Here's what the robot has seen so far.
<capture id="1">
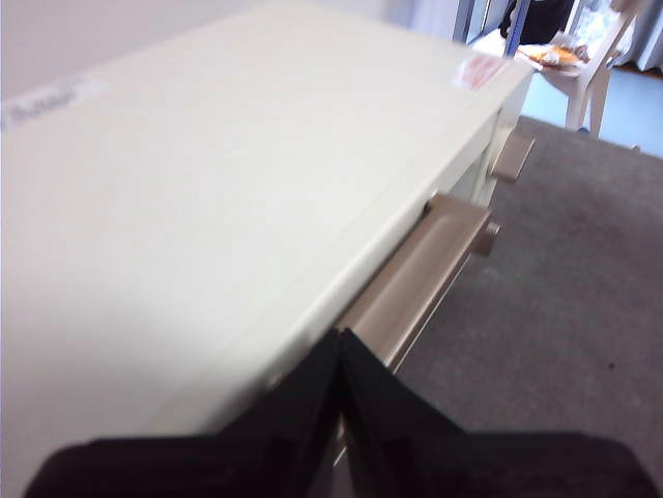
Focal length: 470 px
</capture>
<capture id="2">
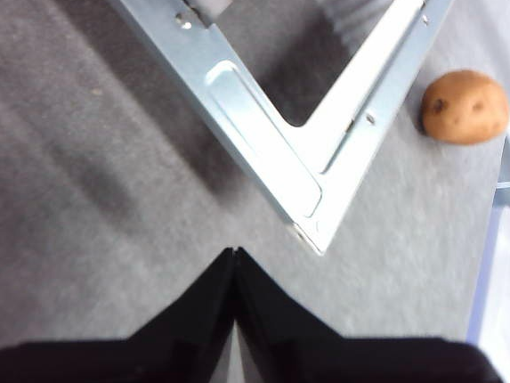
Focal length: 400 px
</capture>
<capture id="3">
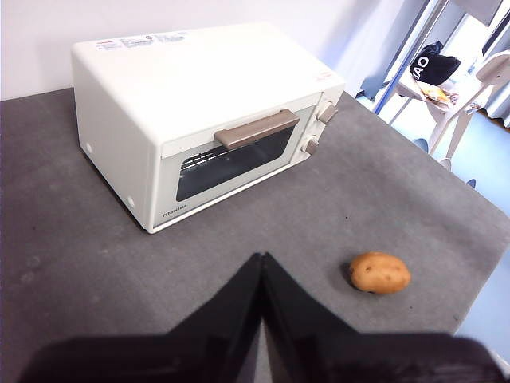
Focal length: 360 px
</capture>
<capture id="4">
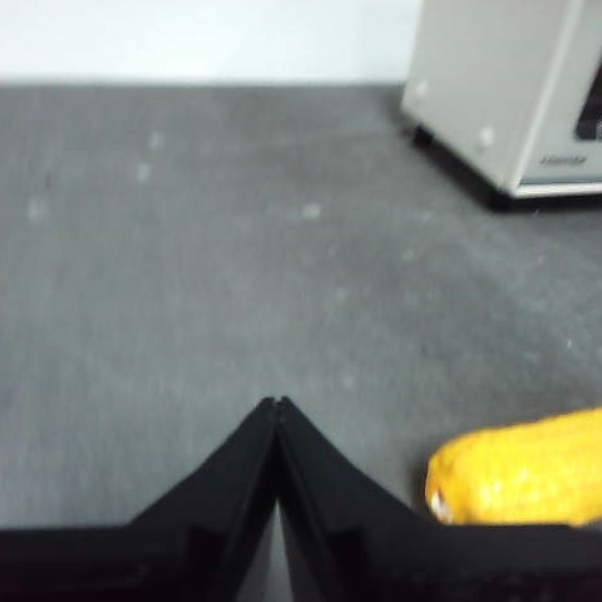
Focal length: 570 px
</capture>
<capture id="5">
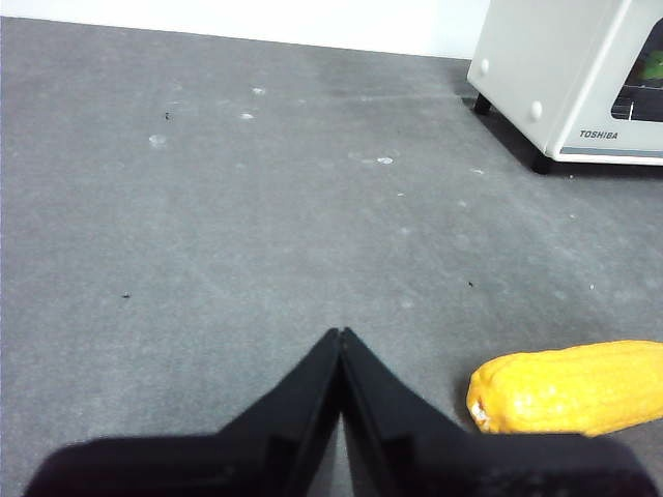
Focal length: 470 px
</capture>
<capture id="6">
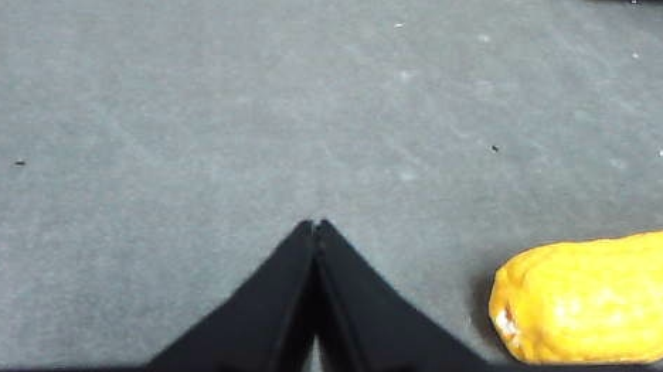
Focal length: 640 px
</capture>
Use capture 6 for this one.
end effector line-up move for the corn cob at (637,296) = Right 10.3 cm and down 5.8 cm.
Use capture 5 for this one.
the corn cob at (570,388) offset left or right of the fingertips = Right 10.2 cm.
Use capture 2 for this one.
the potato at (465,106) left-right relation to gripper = Right.
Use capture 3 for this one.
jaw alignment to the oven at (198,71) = Left 8.6 cm and up 5.2 cm.
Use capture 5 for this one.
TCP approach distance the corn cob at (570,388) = 7.1 cm.
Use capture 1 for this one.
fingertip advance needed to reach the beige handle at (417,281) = 5.9 cm.
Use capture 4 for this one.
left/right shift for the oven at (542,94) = Right 18.6 cm.
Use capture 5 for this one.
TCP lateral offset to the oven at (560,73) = Right 19.6 cm.
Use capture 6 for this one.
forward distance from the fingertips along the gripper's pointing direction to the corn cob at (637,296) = 6.9 cm.
